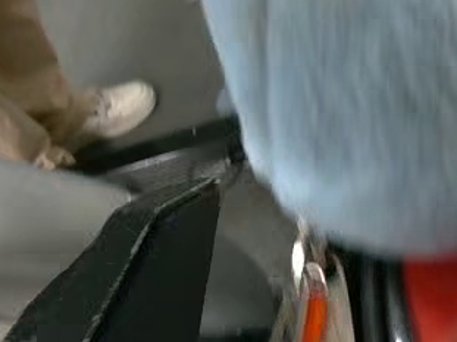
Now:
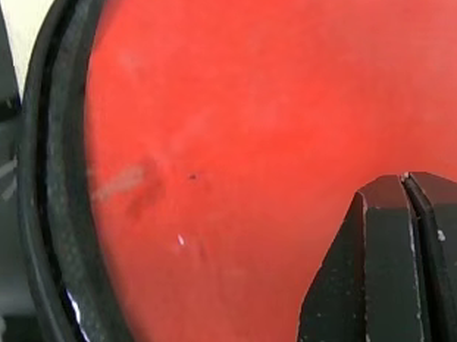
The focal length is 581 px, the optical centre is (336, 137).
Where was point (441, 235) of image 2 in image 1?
on the gripper
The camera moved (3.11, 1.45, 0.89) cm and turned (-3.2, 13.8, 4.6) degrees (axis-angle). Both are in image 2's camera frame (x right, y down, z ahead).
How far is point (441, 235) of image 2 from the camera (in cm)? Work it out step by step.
Match in image 1: it moves with the camera, so can't triangulate
Estimated depth ≈ 7.3 cm
